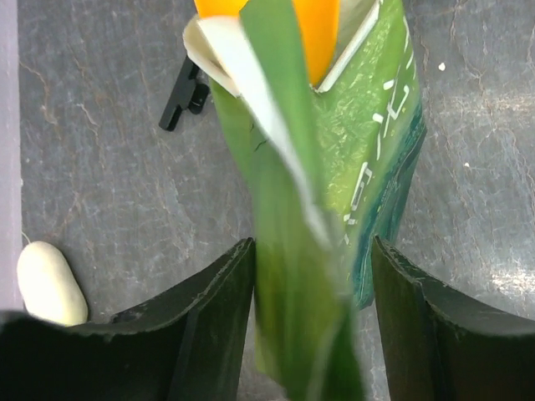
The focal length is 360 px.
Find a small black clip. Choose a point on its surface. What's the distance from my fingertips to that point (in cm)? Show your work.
Where the fingertips would meet: pixel (314, 246), depth ≈ 14.9 cm
Small black clip: pixel (191, 92), depth ≈ 40.3 cm
Forward = object depth - fingertip depth = 40.3 - 14.9 = 25.4 cm
Right of the fingertips ≈ -14.1 cm
Down from the fingertips ≈ -14.1 cm
Straight-line distance = sqrt(forward^2 + right^2 + down^2) = sqrt(25.4^2 + (-14.1)^2 + (-14.1)^2) = 32.3 cm
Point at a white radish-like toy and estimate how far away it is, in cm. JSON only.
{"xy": [55, 302], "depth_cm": 43.8}
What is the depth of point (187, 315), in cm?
7.5
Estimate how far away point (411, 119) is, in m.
0.224
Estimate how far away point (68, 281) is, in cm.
45.6
